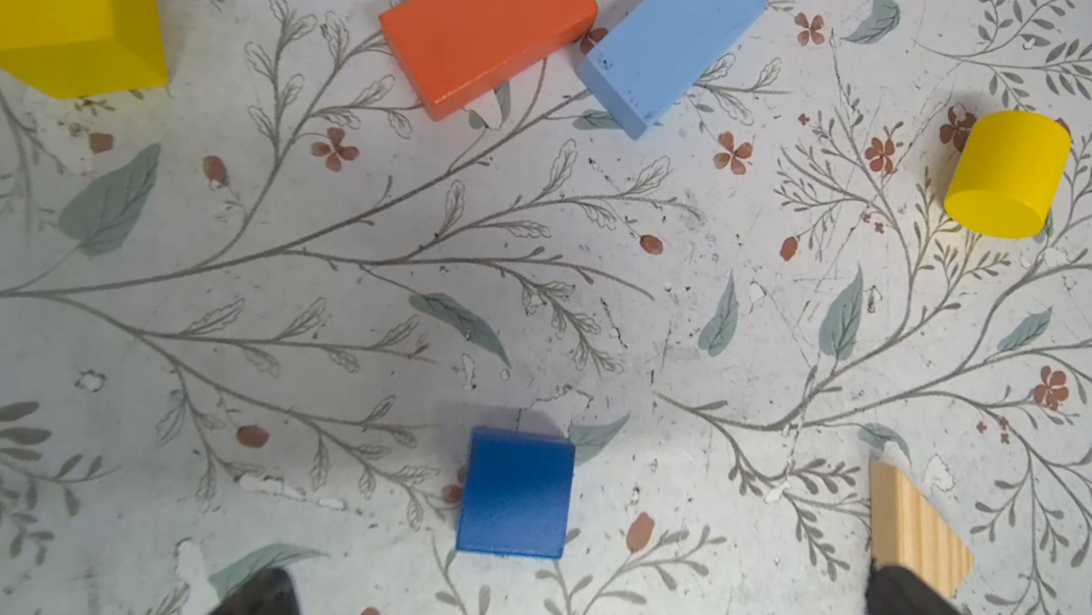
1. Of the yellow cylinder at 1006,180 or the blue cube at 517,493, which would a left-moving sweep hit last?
the blue cube
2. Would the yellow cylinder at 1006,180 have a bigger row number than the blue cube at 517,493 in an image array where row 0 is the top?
no
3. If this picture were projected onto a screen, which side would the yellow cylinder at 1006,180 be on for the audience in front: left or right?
right
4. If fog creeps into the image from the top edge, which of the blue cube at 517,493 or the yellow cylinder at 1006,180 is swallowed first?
the yellow cylinder
